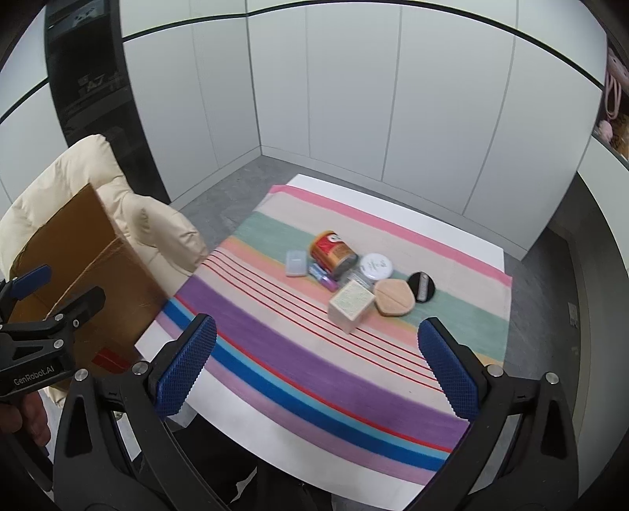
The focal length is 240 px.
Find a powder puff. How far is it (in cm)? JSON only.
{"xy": [394, 302], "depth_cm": 34.8}
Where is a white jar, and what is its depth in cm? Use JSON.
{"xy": [376, 266], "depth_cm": 39.4}
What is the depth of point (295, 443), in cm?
23.0
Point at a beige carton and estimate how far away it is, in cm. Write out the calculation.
Pixel: (351, 306)
Opposite edges: (334, 324), (365, 287)
Span in the image = sqrt((365 - 334)^2 + (324 - 287)^2) = 48 px
Physical span: about 6.8 cm
Depth = focal length * physical span / span in the image = 240 * 6.8 / 48 = 34.0 cm
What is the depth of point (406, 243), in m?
0.449
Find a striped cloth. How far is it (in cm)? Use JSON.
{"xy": [299, 354], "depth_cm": 31.6}
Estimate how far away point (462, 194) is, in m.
0.999
